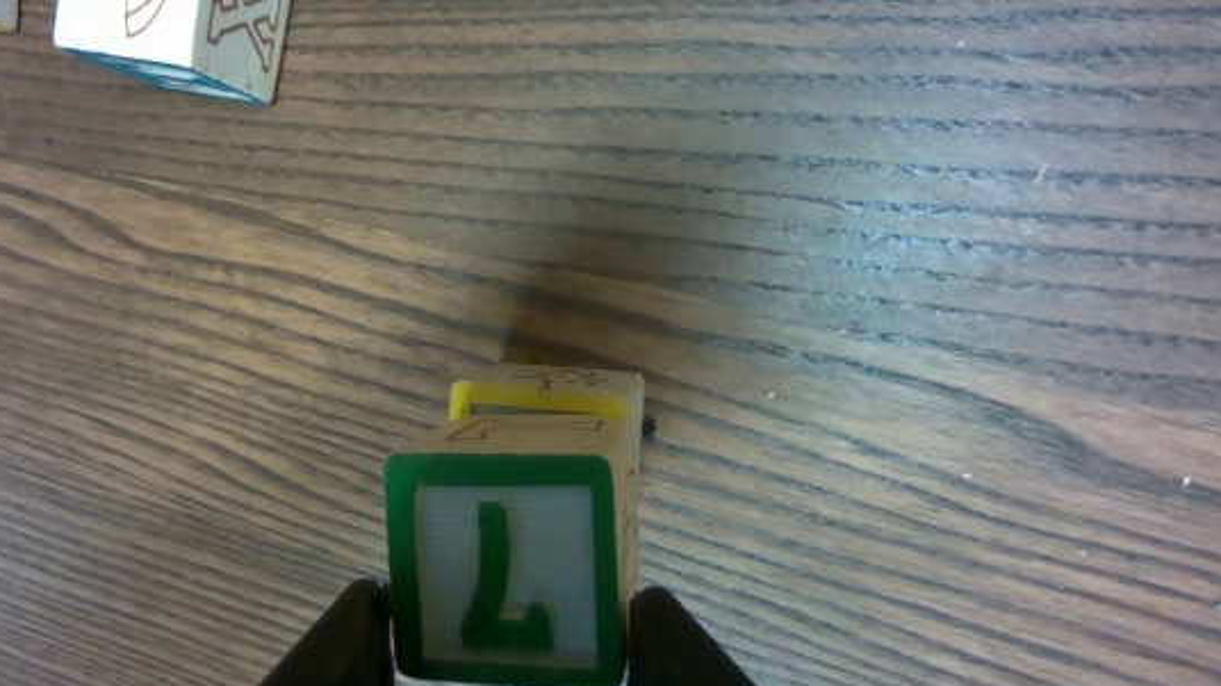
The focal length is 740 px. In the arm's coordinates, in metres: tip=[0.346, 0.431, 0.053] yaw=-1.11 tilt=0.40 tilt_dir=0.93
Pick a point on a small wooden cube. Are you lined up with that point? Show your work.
Small wooden cube: at (513, 484)
Where the gripper would land: (527, 623)
Error right in the image ≈ -0.001 m
Error up in the image ≈ 0.020 m
Image right, in the arm's axes = (cos(yaw), sin(yaw)) = (cos(-1.11), sin(-1.11)) = (0.445, -0.896)
Image up, in the arm's axes = (-sin(yaw), cos(yaw)) = (0.896, 0.445)
Move = error right × image right + error up × image up = -0.001 × (0.445, -0.896) + 0.020 × (0.896, 0.445) = (0.017, 0.010) m
Goal = tip + move = (0.346, 0.431) + (0.017, 0.010) = (0.363, 0.441) m
Distance to move = √(0.017² + 0.010²) = 0.01972 m
Lined up (within 0.02 m)? 0.01972 < 0.02, so yes
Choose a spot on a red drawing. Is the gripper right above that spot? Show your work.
Red drawing: at (240, 14)
Where the gripper would land: (527, 623)
Error right in the image ≈ -0.066 m
Error up in the image ≈ 0.095 m
Image right, in the arm's axes = (cos(yaw), sin(yaw)) = (cos(-1.11), sin(-1.11)) = (0.445, -0.896)
Image up, in the arm's axes = (-sin(yaw), cos(yaw)) = (0.896, 0.445)
Move = error right × image right + error up × image up = -0.066 × (0.445, -0.896) + 0.095 × (0.896, 0.445) = (0.056, 0.101) m
Goal = tip + move = (0.346, 0.431) + (0.056, 0.101) = (0.402, 0.532) m
Distance to move = √(0.056² + 0.101²) = 0.115 m
Lined up (within 0.02 m)? 0.115 ≥ 0.02, so no
